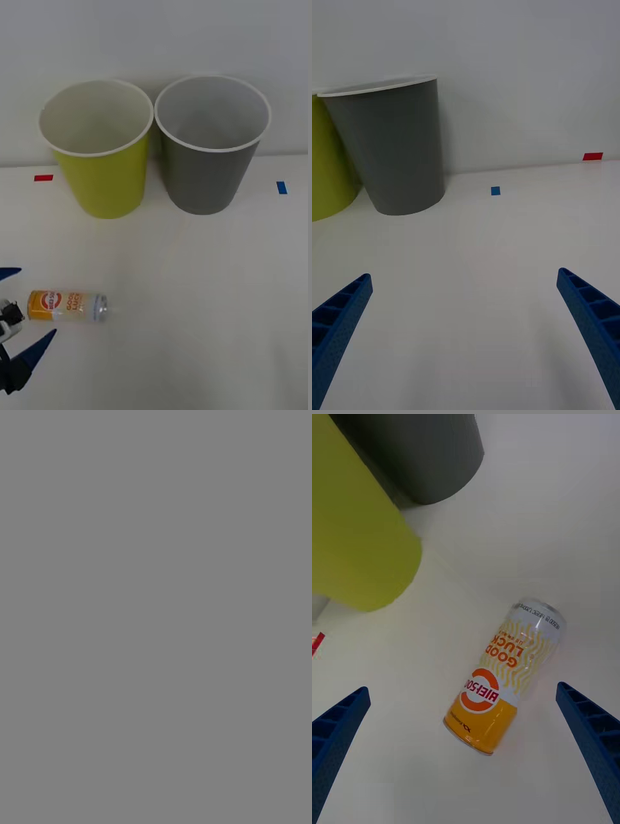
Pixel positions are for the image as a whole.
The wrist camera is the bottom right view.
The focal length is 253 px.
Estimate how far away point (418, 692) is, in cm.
29.3
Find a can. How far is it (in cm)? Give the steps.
Position in the image: (503, 674)
Edge pixels: (464, 742), (547, 604)
Size in the image = sqrt((547 - 464)**2 + (742 - 604)**2) = 161 px
True size ~ 13.3 cm
Distance = focal length * true size / size in the image = 253 * 13.3 / 161 = 20.9 cm
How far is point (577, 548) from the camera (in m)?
0.271
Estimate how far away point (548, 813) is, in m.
0.192
